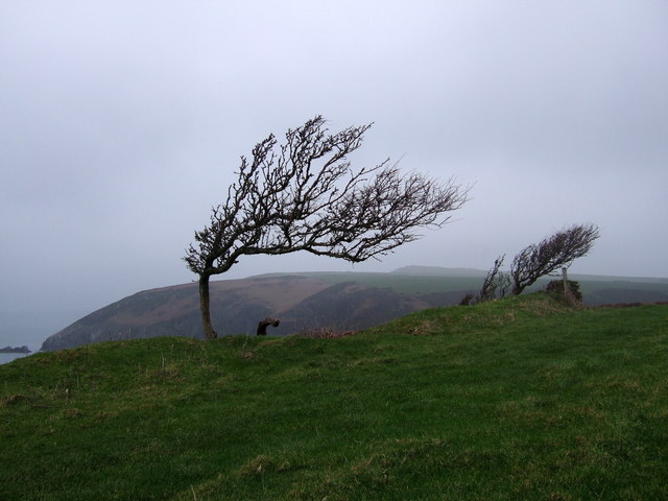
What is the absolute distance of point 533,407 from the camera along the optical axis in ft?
28.5

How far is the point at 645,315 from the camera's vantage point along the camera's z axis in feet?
74.5

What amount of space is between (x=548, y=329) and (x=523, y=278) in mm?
25987

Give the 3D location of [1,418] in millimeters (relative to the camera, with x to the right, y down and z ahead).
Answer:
(-8947, 4508, 11078)

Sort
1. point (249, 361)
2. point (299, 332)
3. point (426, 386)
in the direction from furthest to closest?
point (299, 332)
point (249, 361)
point (426, 386)

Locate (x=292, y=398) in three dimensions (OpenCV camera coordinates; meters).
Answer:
(-1.21, 4.32, 12.03)

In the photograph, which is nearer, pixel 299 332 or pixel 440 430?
pixel 440 430

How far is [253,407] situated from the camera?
11.4m

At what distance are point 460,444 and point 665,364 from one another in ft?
25.5

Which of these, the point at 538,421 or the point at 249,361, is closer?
the point at 538,421

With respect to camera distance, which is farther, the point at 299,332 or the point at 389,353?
the point at 299,332

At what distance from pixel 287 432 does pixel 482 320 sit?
17.6 metres

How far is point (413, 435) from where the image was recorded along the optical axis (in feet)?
25.3

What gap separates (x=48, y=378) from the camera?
47.4 ft

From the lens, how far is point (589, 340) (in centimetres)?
1694

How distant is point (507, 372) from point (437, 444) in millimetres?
6931

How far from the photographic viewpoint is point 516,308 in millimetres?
26922

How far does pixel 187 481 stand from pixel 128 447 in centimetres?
264

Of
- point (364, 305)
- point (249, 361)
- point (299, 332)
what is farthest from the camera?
point (364, 305)

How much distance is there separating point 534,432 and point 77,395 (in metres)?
13.2

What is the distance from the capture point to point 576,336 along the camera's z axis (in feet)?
59.0

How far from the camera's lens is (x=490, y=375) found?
41.4ft

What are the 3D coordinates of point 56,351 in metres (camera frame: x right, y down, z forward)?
(-11.20, 4.07, 16.64)
